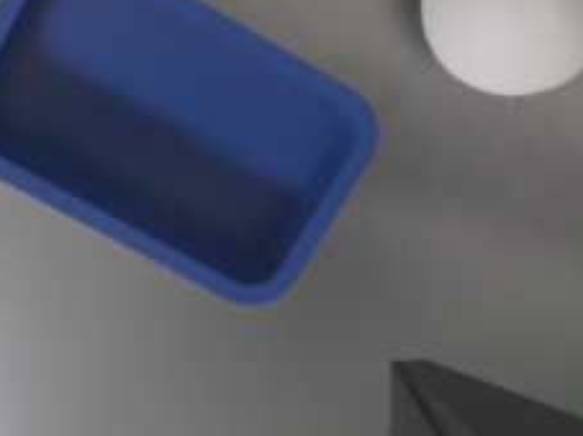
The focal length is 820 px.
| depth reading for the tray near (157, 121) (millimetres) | 282 |
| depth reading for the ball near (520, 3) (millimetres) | 236 |
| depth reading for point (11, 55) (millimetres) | 268 |
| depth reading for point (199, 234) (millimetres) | 296 |
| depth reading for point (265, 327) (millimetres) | 313 |
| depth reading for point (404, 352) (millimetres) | 324 |
